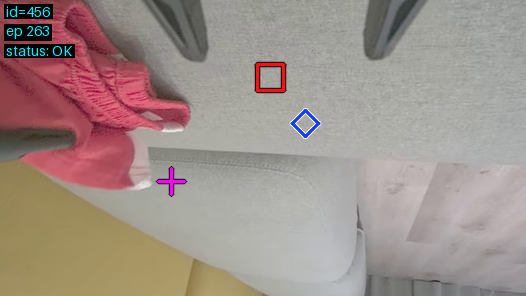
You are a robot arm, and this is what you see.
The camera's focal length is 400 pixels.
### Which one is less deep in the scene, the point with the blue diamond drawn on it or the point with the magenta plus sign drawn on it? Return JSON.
{"answer": "point with the blue diamond drawn on it"}

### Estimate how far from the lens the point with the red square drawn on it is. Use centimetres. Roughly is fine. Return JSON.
{"answer_cm": 27}

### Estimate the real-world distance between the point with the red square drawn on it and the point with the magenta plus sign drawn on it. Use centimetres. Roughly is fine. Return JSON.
{"answer_cm": 44}

